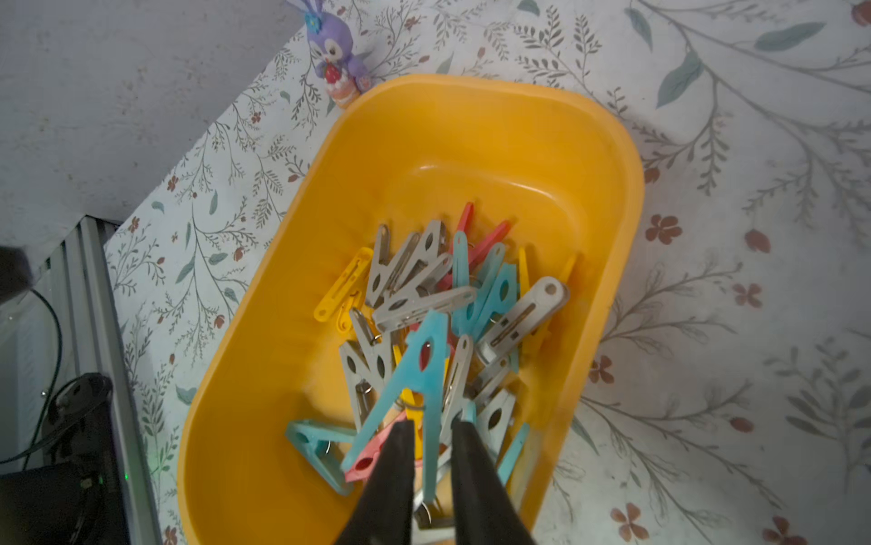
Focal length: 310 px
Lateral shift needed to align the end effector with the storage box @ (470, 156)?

I'd say 2.4 cm to the right.

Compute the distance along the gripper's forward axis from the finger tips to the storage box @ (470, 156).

That'd be 14.9 cm.

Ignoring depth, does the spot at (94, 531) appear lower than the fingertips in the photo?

Yes.

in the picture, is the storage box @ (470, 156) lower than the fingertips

No.

